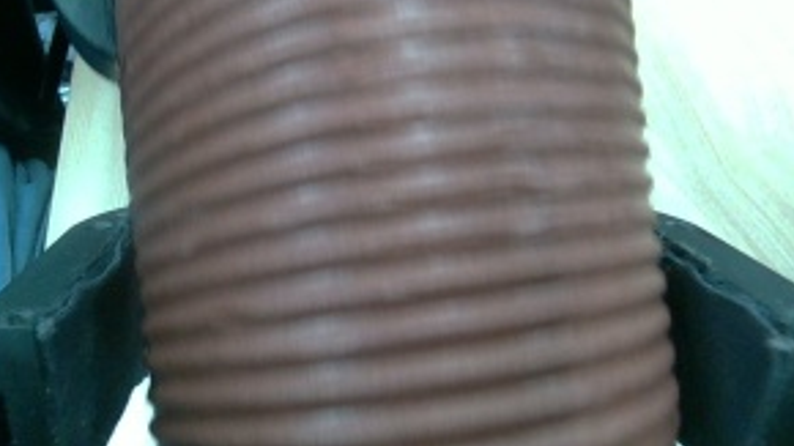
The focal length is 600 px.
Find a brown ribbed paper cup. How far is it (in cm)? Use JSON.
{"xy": [412, 351], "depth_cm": 5.2}
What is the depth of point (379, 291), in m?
0.052
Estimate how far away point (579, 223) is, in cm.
5.7
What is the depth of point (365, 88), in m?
0.052
